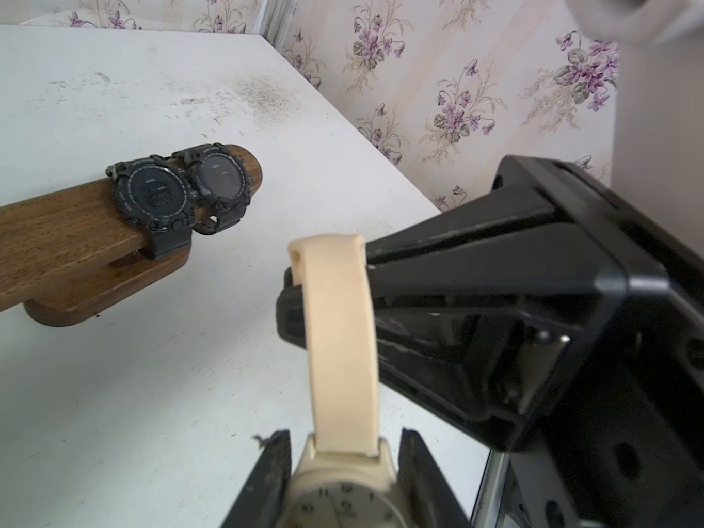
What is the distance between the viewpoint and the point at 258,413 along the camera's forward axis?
11.43 inches

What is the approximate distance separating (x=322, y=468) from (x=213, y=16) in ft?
2.503

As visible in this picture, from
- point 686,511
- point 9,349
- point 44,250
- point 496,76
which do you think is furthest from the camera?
point 496,76

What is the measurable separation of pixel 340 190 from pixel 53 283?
0.370 m

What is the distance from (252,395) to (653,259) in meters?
0.286

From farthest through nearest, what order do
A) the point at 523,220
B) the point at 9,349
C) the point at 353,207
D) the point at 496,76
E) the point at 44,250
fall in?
the point at 496,76 → the point at 353,207 → the point at 9,349 → the point at 44,250 → the point at 523,220

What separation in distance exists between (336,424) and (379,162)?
0.584 m

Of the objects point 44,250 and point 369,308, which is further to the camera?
point 44,250

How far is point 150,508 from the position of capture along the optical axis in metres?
0.228

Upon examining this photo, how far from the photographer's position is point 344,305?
3.08 inches

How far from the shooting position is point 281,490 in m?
0.080

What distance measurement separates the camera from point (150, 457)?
24.1 centimetres

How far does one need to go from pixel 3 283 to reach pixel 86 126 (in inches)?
9.84

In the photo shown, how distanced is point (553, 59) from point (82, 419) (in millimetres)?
688

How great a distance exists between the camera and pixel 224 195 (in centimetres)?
27.7

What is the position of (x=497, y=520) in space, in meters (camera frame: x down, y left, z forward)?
(0.232, -0.140, 0.346)

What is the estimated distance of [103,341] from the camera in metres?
0.264

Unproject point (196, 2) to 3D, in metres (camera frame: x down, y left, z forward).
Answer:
(-0.423, 0.268, 0.580)

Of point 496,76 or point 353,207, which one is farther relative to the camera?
point 496,76

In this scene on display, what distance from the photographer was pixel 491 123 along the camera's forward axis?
23.69 inches

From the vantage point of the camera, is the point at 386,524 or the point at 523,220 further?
the point at 523,220

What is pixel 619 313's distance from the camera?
7.4cm

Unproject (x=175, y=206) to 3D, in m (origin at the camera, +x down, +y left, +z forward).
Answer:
(-0.039, 0.127, 0.247)
